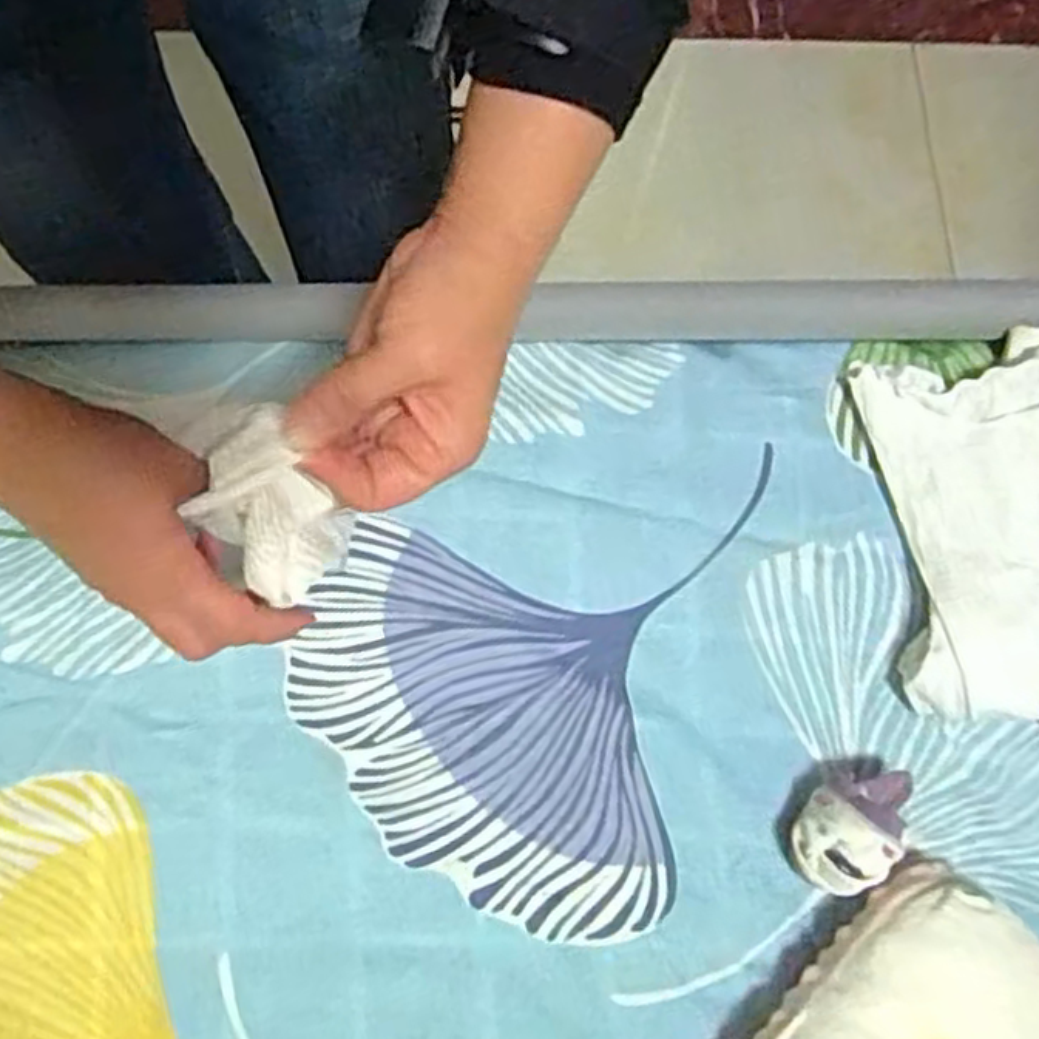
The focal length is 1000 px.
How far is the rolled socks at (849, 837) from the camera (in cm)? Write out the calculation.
Opposite edges: (849, 760), (849, 897)
True size ≈ 7.3 cm
Apparent size = 897 - 760 = 137 px
Depth = focal length × true size / apparent size = 1000 × 7.3 / 137 = 53.3 cm
